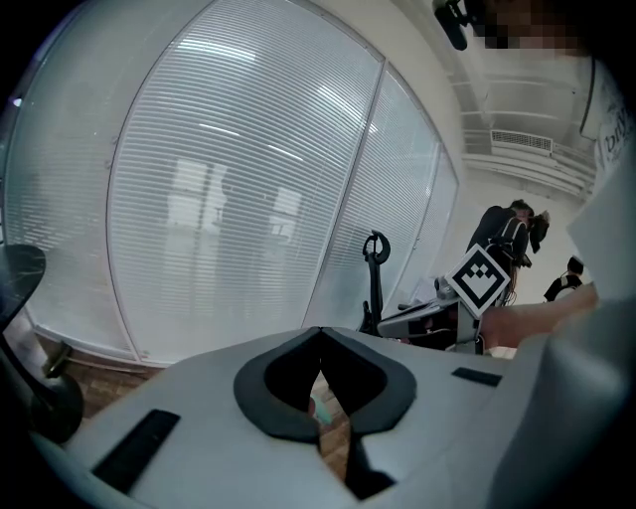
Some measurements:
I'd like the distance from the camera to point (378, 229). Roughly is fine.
Roughly 42 inches
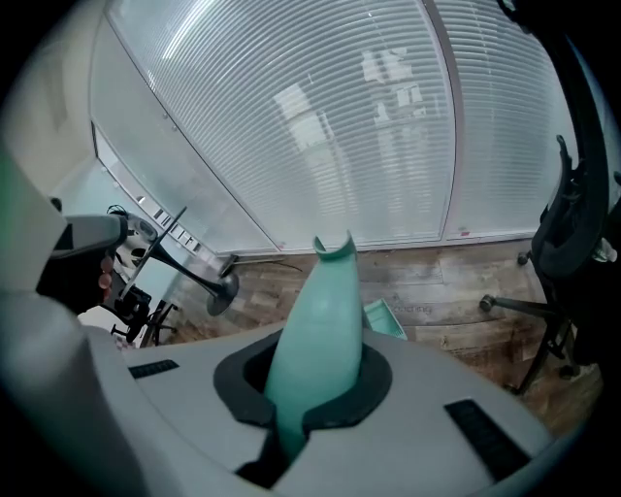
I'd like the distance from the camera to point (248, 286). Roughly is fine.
Roughly 44 inches
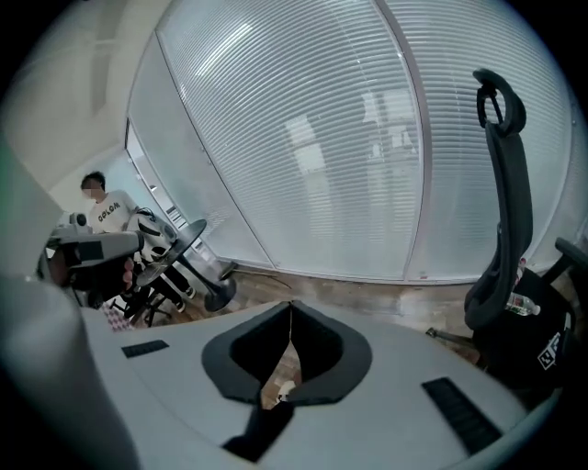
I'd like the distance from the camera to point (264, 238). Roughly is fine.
Roughly 44 inches
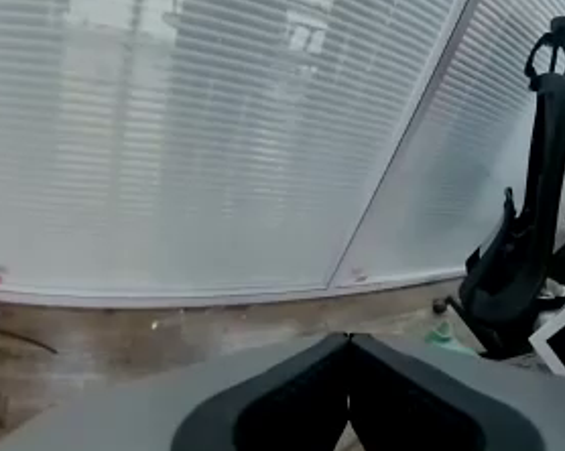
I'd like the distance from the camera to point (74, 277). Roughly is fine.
Roughly 32 inches
